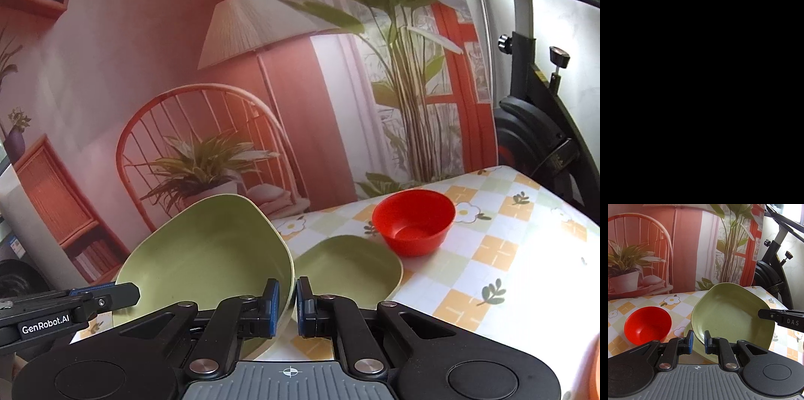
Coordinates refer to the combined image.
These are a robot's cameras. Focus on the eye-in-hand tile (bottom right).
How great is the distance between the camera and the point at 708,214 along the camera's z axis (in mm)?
364

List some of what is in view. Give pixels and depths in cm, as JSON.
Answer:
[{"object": "red bowl", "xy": [648, 325], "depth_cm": 27.8}, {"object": "green plate", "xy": [730, 315], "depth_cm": 21.8}]

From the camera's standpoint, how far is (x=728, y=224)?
1.431ft

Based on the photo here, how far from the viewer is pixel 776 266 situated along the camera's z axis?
62.4cm

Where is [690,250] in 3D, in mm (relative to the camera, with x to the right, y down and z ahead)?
(-64, -223, 452)

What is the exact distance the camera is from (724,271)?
0.60 meters

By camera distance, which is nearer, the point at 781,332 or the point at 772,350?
the point at 772,350

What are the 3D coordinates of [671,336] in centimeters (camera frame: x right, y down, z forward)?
(-8.9, 9.0, 27.2)

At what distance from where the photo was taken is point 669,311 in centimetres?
34.3

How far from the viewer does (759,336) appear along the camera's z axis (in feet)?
0.65

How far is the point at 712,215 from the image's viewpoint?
0.38 m

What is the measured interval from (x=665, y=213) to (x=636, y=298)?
0.34m

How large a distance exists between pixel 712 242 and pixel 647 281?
34.3 centimetres

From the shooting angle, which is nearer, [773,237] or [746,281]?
[746,281]

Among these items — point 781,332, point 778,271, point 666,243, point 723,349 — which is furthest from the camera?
point 778,271

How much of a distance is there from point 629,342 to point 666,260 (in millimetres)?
346

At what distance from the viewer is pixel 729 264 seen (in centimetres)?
58.1

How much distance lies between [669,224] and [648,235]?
87 millimetres
